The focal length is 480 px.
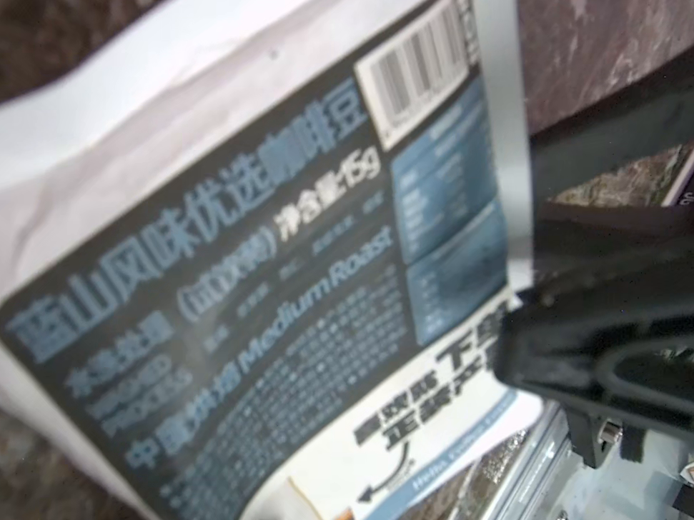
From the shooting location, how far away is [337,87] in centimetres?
7.0

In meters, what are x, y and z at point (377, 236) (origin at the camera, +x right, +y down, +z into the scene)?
(0.004, -0.003, 0.080)

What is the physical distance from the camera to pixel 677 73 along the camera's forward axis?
0.313ft

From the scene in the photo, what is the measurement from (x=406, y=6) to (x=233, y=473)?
7.2 cm

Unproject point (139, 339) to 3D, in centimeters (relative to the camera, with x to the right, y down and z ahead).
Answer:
(-2.8, 1.0, 5.9)

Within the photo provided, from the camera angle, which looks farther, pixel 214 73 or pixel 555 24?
pixel 555 24

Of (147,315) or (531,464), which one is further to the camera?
(531,464)

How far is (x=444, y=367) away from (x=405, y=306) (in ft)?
0.072

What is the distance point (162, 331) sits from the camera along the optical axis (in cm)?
6.1

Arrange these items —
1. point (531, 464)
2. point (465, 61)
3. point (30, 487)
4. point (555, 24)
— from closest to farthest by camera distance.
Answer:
point (30, 487) → point (465, 61) → point (555, 24) → point (531, 464)

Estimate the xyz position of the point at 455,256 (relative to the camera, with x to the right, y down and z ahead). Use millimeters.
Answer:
(19, 0, 94)

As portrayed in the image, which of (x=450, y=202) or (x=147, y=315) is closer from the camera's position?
(x=147, y=315)

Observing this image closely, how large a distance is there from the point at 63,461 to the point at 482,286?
0.262 ft

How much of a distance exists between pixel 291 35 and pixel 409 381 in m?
0.064

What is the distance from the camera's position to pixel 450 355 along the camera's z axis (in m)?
0.104

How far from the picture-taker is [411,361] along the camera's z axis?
3.83 inches

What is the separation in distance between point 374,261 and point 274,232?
0.80 inches

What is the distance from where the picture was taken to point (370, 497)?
0.103 m

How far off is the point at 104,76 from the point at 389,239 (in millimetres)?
48

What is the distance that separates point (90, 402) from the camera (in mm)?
58

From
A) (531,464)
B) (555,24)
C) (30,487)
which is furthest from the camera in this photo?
(531,464)

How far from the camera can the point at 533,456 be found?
0.222 meters

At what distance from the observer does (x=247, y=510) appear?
8.1 cm
